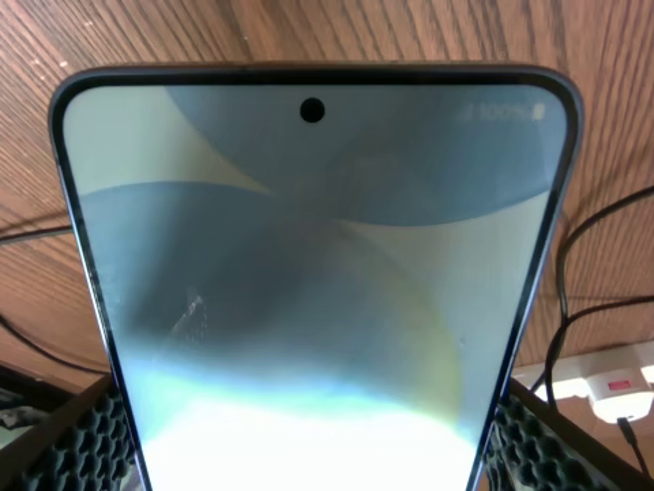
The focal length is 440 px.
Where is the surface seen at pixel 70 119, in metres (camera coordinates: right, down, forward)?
(-0.037, -0.018, 0.060)

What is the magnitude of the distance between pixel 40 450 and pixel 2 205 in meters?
0.221

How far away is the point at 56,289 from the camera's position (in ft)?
0.981

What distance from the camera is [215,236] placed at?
0.069m

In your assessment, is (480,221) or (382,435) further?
(382,435)

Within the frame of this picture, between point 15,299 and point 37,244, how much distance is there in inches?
3.08

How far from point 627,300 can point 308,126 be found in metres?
0.404

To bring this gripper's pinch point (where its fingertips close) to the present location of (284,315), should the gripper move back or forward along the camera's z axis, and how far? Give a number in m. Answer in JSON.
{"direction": "back", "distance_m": 0.019}

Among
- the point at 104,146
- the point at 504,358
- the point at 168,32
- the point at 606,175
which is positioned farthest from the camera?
the point at 606,175

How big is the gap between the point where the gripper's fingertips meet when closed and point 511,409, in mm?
47

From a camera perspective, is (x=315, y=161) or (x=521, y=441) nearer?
(x=315, y=161)

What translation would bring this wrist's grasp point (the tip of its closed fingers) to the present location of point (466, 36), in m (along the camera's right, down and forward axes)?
(0.063, -0.117, 0.085)

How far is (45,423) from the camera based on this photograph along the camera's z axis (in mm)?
68

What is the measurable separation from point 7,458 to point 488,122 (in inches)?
3.19

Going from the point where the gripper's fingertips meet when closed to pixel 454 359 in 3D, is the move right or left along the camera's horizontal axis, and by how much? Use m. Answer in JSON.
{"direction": "right", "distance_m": 0.031}

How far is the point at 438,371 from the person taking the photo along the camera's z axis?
8.3 cm

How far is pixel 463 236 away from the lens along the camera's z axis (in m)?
0.071

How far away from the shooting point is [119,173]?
0.064m

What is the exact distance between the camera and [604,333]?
1.399ft

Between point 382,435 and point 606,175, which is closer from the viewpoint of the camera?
point 382,435

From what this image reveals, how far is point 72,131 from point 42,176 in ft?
0.625

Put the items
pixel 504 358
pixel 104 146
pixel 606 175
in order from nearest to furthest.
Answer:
pixel 104 146, pixel 504 358, pixel 606 175

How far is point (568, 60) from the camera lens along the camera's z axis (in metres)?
0.193

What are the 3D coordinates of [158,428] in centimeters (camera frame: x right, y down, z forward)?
(-3.4, 3.7, 8.7)

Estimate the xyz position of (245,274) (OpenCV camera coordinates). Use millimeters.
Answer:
(-13, 5, 72)

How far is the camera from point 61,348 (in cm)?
37.1
